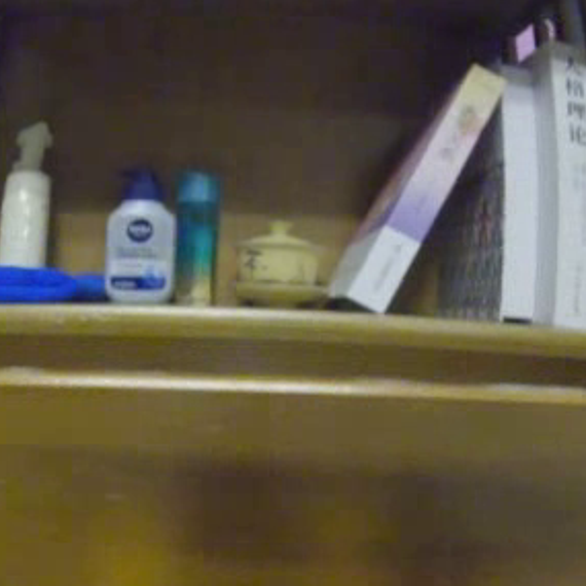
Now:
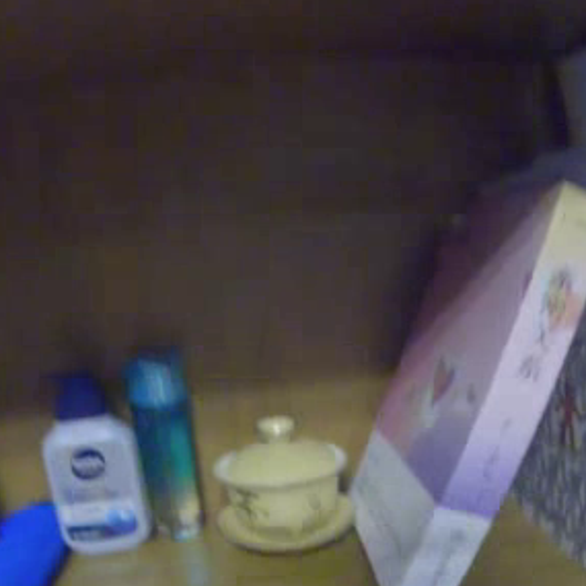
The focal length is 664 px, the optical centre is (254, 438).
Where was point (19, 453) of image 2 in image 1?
[85, 233]
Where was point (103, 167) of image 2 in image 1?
[191, 59]
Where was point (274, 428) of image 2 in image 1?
[278, 227]
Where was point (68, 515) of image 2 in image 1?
[115, 268]
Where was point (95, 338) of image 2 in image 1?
[160, 163]
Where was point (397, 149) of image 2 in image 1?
[390, 77]
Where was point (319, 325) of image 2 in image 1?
[318, 177]
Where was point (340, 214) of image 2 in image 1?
[344, 110]
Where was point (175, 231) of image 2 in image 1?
[231, 104]
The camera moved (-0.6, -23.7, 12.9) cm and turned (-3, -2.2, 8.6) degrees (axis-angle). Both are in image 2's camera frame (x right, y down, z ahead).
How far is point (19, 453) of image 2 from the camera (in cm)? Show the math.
Match in image 1: (85, 233)
Lens distortion: too large to triangulate
Depth ≈ 45.1 cm
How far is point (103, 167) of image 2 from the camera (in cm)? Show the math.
Match in image 1: (191, 59)
Lens distortion: too large to triangulate
Depth ≈ 40.0 cm
